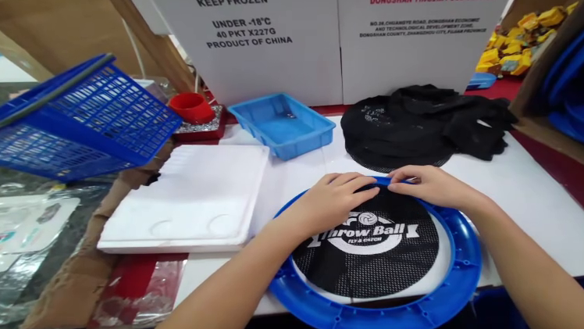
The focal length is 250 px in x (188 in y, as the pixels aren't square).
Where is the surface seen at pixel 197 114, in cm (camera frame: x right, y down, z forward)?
(-18.7, -13.4, 61.5)

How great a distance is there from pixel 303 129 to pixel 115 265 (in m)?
0.42

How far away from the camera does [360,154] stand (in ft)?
1.55

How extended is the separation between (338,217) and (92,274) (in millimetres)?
325

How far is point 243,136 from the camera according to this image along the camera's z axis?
1.907 ft

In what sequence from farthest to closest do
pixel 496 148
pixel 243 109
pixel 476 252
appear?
pixel 243 109 > pixel 496 148 > pixel 476 252

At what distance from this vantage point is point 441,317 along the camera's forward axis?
0.759 ft

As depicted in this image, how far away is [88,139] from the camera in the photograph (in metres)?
0.40

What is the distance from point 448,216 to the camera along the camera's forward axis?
32.3 cm

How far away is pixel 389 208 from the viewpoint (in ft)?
1.22

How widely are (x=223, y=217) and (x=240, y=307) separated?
153mm

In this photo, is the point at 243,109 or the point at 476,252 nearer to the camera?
the point at 476,252

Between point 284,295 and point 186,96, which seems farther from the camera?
point 186,96

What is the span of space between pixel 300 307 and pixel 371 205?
0.21m

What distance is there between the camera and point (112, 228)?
396mm

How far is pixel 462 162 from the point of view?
42.8 centimetres

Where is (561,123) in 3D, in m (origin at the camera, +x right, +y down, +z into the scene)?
(0.556, -0.122, 0.430)

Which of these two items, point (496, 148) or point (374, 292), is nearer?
point (374, 292)

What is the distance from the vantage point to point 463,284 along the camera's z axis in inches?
9.89

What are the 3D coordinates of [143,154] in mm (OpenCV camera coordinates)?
(-207, -14, 435)

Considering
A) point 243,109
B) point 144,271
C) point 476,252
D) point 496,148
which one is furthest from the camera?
point 243,109

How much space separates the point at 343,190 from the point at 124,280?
33.6 cm

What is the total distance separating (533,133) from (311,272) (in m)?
0.58
